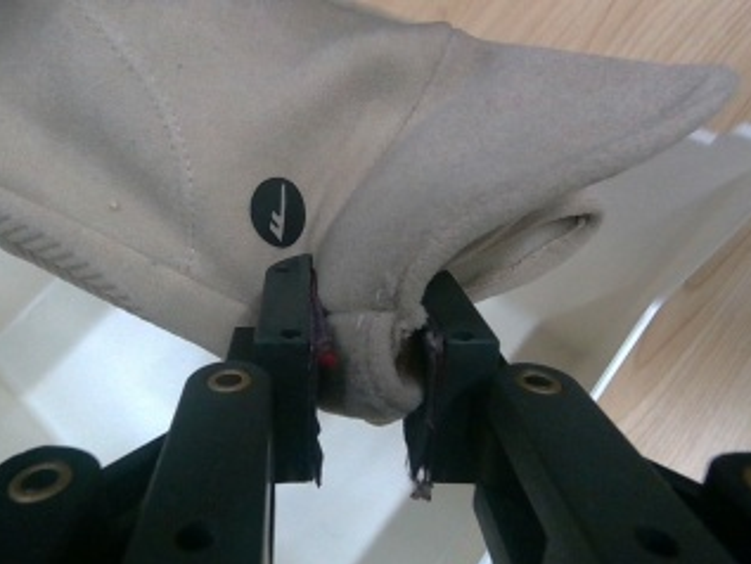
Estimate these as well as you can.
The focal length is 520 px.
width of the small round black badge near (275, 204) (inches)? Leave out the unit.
0.4
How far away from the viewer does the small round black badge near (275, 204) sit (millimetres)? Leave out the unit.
112
